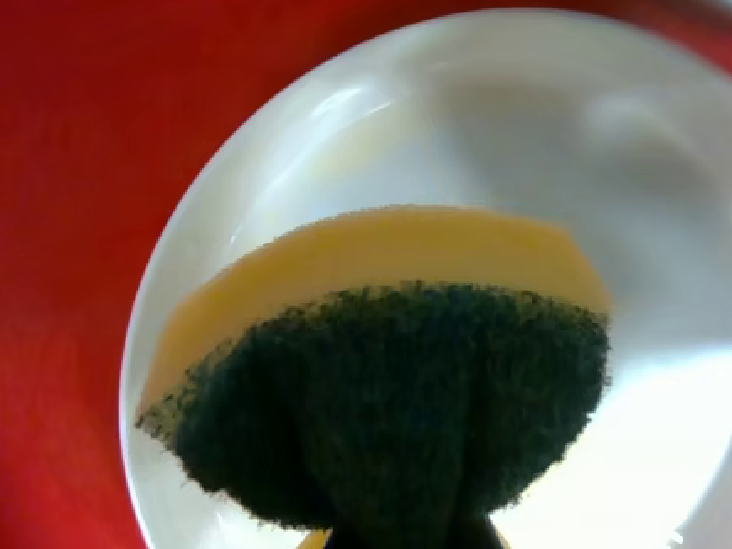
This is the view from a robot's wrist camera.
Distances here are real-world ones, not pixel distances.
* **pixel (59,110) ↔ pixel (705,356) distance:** 184 mm
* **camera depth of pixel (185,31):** 136 mm
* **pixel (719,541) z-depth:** 154 mm
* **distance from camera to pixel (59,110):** 137 mm
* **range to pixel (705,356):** 151 mm
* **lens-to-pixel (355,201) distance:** 141 mm
